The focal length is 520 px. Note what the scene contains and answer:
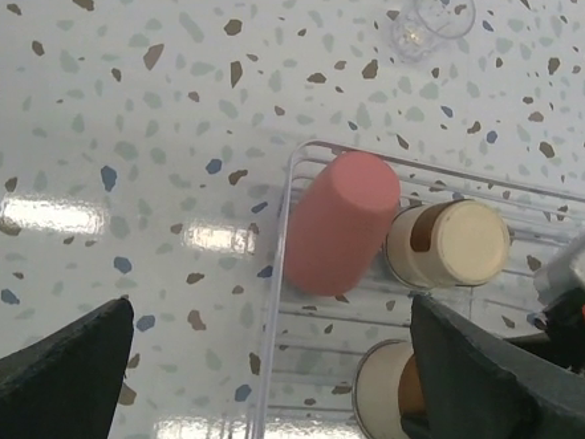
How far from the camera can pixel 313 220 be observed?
0.37m

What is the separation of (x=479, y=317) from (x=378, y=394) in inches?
8.64

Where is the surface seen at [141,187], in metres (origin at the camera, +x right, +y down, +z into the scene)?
(-0.128, -0.027, 0.439)

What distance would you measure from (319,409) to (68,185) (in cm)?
28.5

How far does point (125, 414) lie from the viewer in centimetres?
41.0

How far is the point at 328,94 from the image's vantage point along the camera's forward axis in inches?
19.61

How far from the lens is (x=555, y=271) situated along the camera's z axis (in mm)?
173

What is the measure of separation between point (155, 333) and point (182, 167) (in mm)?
142

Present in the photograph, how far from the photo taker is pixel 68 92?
1.426 ft

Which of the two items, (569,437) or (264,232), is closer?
(569,437)

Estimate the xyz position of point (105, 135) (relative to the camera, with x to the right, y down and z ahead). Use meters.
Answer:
(-0.158, -0.070, 0.438)

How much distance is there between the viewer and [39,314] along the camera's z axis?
1.327ft

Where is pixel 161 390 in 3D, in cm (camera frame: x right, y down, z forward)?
(-10.7, 13.9, 42.0)

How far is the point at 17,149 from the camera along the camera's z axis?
0.42 metres

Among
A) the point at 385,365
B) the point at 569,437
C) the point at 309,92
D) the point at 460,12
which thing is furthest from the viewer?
the point at 460,12

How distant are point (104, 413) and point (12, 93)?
0.38m

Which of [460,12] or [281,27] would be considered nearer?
[281,27]

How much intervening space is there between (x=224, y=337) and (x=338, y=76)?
0.882ft

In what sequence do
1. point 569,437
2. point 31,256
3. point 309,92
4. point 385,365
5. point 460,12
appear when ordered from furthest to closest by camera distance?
point 460,12 → point 309,92 → point 31,256 → point 385,365 → point 569,437

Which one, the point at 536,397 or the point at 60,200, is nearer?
the point at 536,397

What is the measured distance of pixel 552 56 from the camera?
58.1 centimetres

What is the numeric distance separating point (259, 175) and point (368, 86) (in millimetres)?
146

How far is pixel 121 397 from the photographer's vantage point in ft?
1.35
